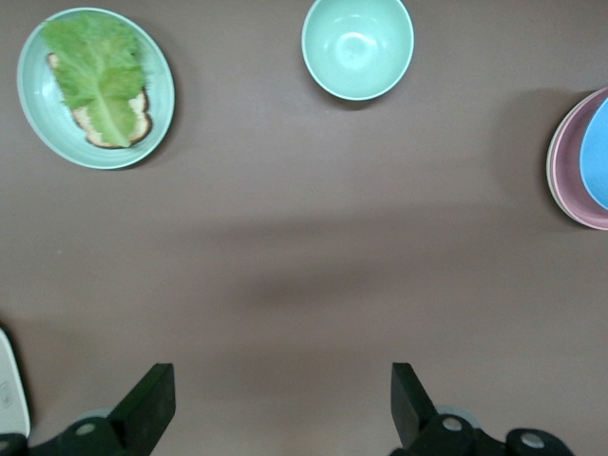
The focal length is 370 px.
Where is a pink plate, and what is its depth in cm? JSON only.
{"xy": [566, 185], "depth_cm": 51.0}
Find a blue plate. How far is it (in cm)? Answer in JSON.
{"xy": [49, 118], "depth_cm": 49.7}
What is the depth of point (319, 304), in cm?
56.2
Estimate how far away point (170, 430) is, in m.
0.609
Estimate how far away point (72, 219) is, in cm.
53.5
